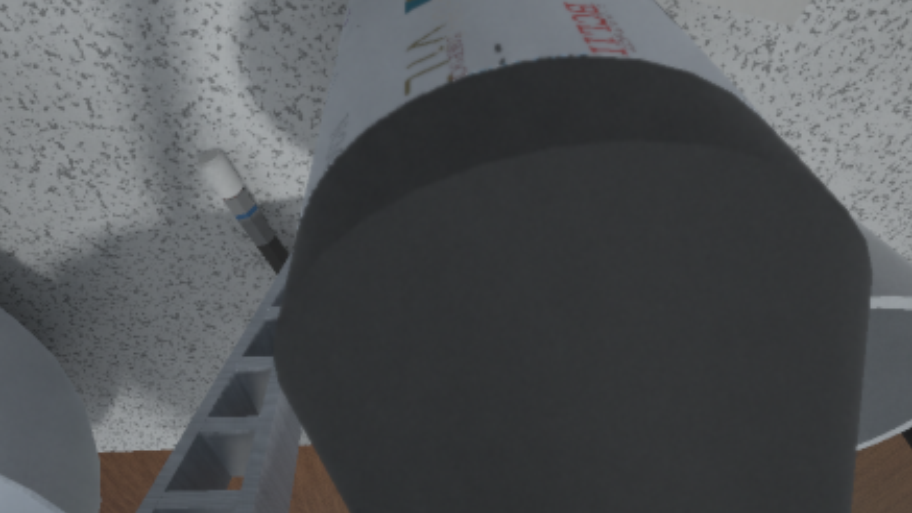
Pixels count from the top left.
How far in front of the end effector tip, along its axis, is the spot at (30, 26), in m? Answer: About 0.021 meters.
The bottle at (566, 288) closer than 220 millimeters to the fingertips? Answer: Yes.
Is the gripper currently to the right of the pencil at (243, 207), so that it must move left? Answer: Yes.
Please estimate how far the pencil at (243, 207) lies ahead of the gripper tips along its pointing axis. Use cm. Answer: About 1.3 centimeters.
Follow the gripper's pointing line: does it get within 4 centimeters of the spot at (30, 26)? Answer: No.
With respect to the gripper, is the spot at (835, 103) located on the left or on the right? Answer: Right.
